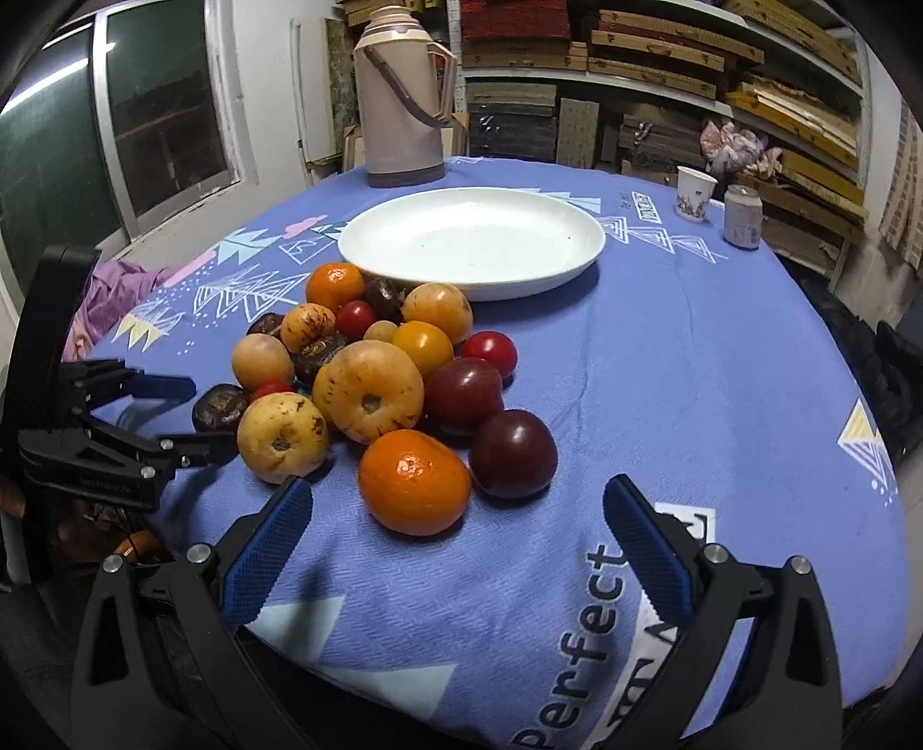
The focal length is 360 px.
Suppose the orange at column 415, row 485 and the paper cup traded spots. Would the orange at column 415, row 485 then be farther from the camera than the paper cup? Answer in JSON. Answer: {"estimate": "yes"}
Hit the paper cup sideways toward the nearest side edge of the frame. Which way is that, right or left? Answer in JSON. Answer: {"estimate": "right"}
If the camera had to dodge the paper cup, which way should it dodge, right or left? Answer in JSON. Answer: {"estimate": "left"}
